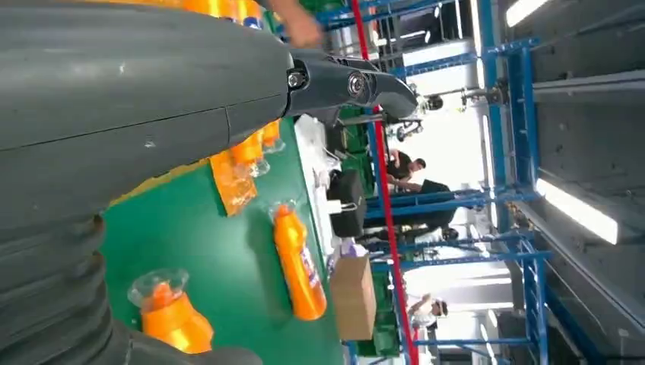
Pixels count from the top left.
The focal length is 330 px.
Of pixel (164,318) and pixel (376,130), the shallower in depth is pixel (164,318).
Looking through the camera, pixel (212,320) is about 502 mm away.
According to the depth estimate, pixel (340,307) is 1060 mm from the camera.
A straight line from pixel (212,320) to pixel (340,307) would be 629 mm long.
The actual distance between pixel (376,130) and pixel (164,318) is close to 2082 mm.
